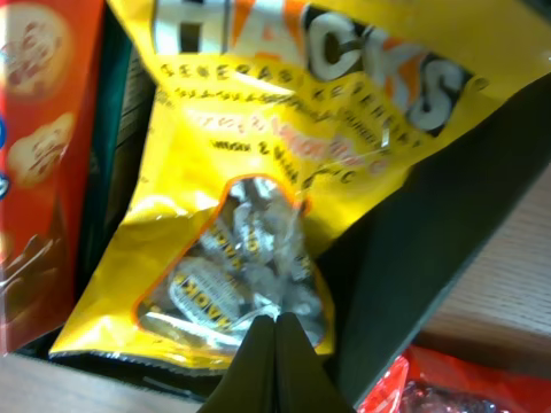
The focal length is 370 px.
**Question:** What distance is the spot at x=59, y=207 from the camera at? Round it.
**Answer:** 11 cm

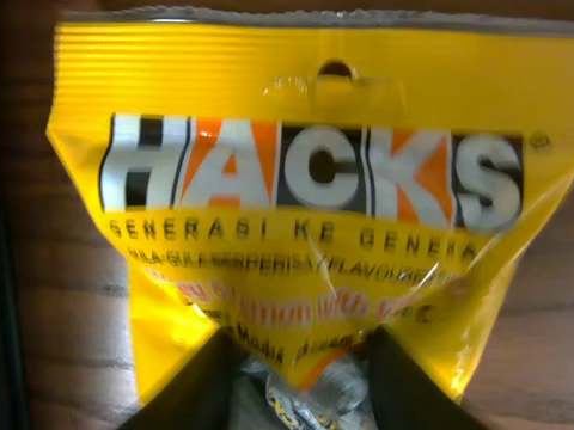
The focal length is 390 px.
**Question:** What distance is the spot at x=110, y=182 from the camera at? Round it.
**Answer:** 9 cm

